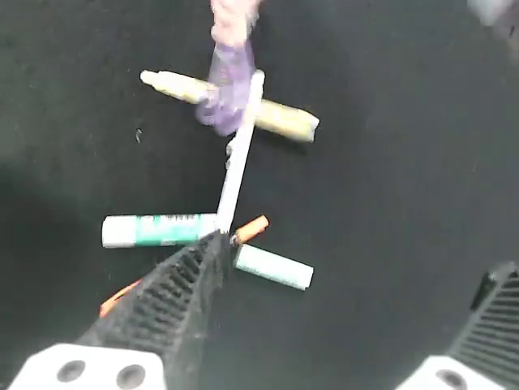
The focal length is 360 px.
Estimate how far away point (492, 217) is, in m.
0.346
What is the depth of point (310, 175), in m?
0.312
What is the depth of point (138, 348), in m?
0.080
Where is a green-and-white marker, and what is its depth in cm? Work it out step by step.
Location: (123, 231)
Opposite edges: (159, 215), (159, 245)
Size in pixels = 245 - 215 = 30 px
Actual size ≈ 2.2 cm
Depth = focal length * actual size / size in pixels = 360 * 2.2 / 30 = 26.4 cm
